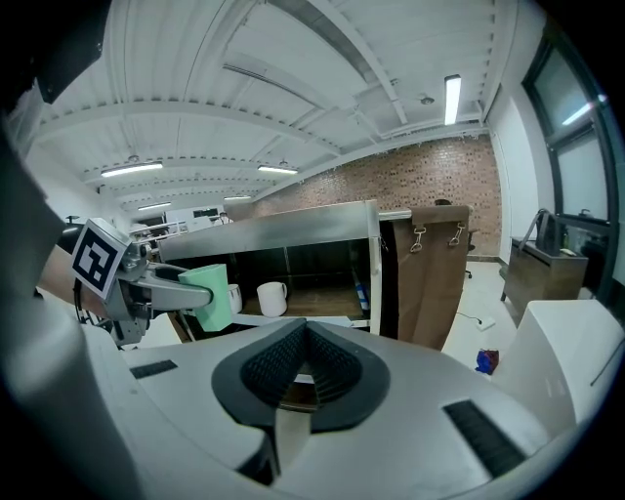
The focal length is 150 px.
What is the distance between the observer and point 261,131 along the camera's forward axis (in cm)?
220.6

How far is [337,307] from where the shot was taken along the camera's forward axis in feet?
1.473

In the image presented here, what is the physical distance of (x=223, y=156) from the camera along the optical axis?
2.780 metres

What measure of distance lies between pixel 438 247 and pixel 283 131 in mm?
2904

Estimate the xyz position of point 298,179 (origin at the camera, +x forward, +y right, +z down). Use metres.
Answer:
(4.338, -0.348, -2.153)

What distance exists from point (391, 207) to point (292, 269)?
3075mm

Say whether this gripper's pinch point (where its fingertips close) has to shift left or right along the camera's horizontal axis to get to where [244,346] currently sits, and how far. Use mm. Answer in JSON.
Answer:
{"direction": "left", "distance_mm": 29}

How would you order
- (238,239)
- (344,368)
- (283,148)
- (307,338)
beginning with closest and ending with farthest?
(344,368), (307,338), (238,239), (283,148)

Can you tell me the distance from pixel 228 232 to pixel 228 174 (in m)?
4.598

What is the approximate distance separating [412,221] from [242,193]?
6240 millimetres

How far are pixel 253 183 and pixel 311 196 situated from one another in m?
2.207

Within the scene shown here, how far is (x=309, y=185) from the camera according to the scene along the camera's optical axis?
13.925 feet

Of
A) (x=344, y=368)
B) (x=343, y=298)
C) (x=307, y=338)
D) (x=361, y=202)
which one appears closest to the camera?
(x=344, y=368)

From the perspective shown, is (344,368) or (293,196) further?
(293,196)

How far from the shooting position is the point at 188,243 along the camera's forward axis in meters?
0.374

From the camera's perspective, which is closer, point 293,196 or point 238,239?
point 238,239

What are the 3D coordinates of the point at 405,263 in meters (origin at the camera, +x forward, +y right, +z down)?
(0.322, 0.234, 0.036)

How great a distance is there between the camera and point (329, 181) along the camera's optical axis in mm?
3805

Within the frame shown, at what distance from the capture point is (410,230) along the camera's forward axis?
30.0 centimetres

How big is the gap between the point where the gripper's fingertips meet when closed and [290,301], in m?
0.449

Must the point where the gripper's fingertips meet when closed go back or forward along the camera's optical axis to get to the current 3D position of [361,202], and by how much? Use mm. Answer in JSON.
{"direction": "forward", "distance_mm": 178}

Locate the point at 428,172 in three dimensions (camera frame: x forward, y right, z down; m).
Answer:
(2.323, 2.409, -1.544)

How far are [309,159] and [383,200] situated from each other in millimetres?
2311

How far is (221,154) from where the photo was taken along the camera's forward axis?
2669 millimetres

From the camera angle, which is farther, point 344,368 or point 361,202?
point 361,202

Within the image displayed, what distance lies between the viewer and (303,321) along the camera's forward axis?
0.101m

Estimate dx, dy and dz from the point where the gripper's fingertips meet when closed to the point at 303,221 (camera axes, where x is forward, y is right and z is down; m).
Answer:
(0.204, -0.007, -0.111)
